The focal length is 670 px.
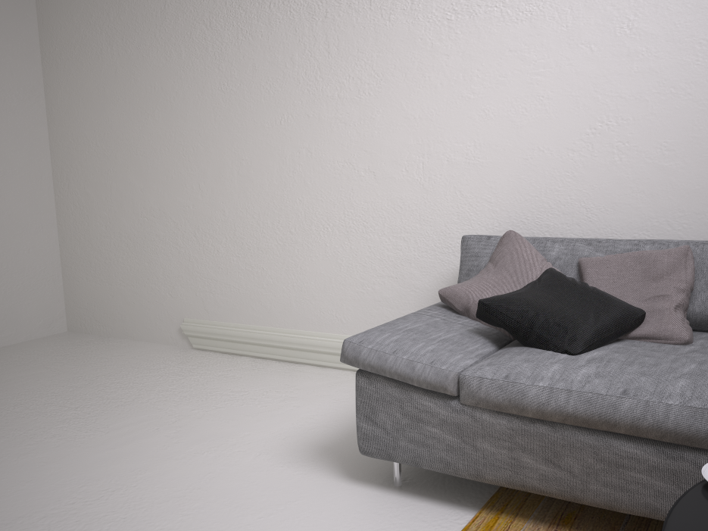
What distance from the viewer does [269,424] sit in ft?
9.43

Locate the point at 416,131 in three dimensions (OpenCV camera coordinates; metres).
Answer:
(0.30, -0.65, 3.21)

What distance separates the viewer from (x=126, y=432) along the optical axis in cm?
287

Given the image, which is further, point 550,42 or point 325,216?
point 325,216

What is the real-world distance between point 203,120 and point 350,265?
129 cm

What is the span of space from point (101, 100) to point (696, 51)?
354 cm

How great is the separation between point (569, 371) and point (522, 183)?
4.19 ft

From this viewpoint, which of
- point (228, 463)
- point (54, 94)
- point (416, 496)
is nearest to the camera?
point (416, 496)

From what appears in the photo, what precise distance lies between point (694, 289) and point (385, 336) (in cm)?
109

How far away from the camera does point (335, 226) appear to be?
3549 mm

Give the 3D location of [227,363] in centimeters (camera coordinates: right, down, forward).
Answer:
(-73, 56, 389)

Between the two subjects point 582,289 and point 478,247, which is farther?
point 478,247

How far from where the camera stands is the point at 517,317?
7.07 feet

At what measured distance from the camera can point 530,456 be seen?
188 cm

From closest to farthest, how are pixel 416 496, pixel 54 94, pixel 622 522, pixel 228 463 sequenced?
pixel 622 522 < pixel 416 496 < pixel 228 463 < pixel 54 94

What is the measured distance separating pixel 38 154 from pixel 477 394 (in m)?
3.96

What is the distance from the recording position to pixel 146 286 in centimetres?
444

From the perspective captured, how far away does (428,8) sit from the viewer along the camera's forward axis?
310 centimetres

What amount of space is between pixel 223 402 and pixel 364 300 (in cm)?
87

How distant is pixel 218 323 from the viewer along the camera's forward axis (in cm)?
411

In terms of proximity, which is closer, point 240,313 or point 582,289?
point 582,289

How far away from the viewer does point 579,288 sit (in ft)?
7.42

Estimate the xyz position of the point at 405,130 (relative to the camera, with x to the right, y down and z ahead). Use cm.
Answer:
(25, -66, 325)
